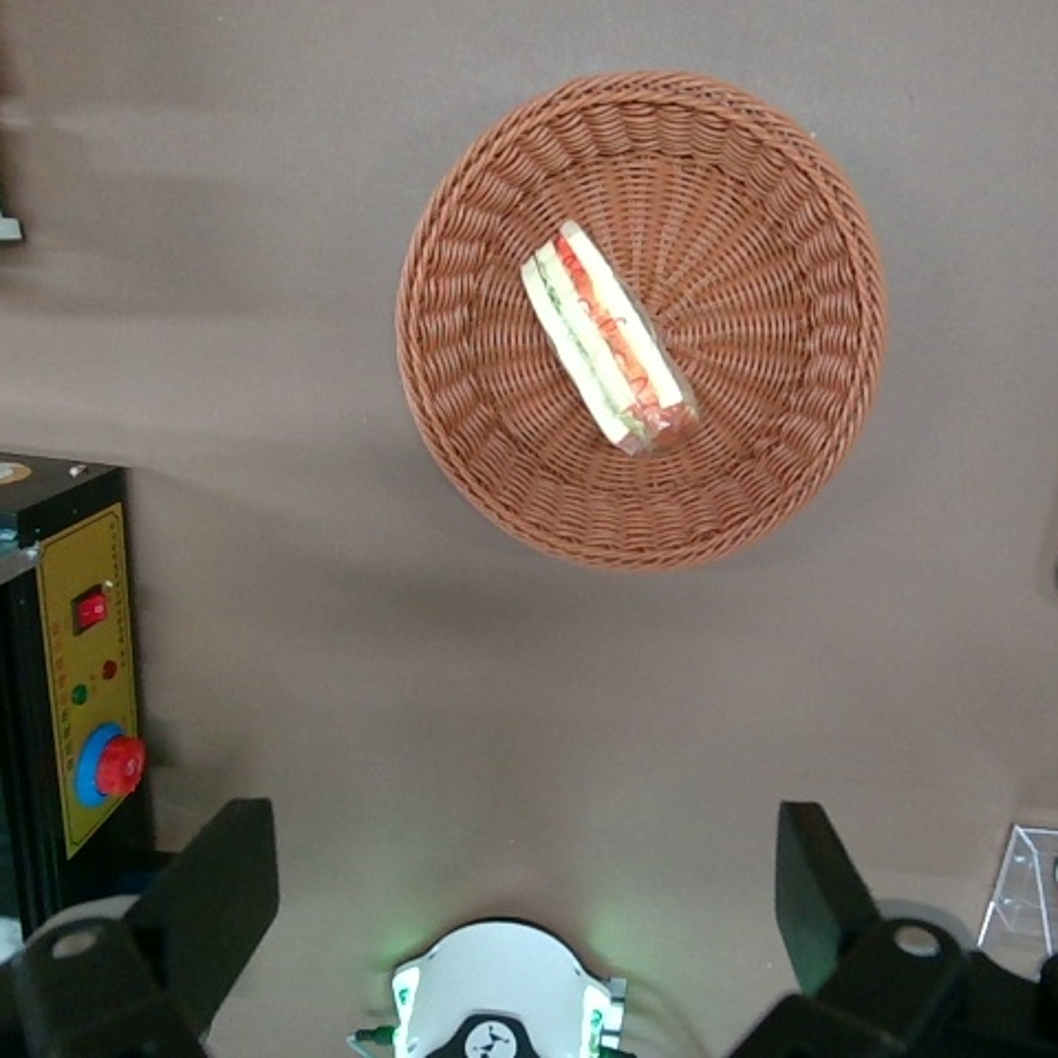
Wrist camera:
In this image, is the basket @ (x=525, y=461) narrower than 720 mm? Yes
